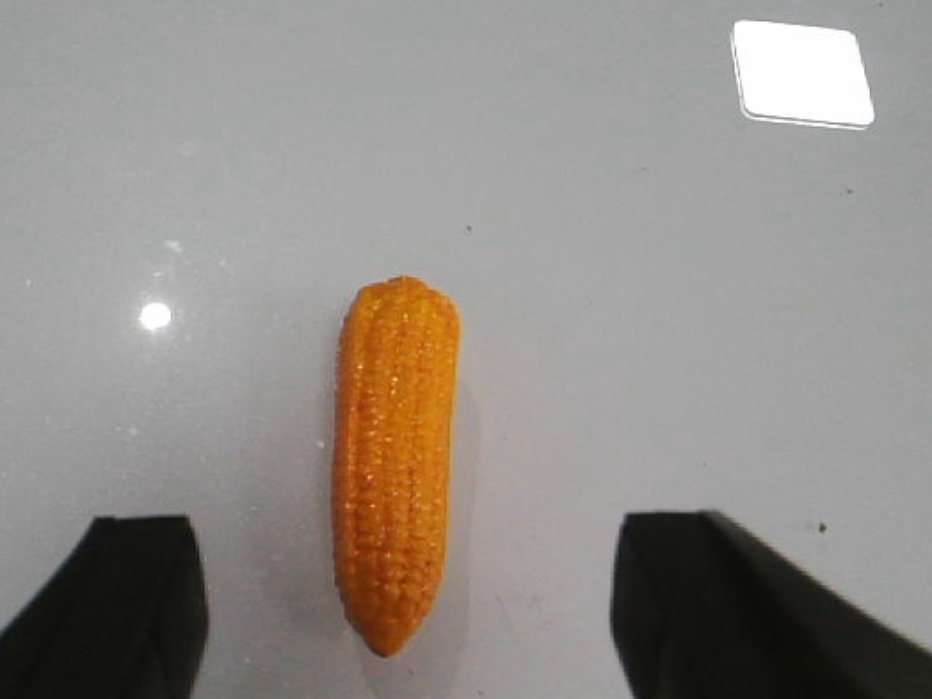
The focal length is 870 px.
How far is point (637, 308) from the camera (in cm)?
38.1
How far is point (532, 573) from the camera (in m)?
0.321
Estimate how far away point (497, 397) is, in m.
0.356
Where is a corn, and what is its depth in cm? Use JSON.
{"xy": [399, 340], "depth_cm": 31.6}
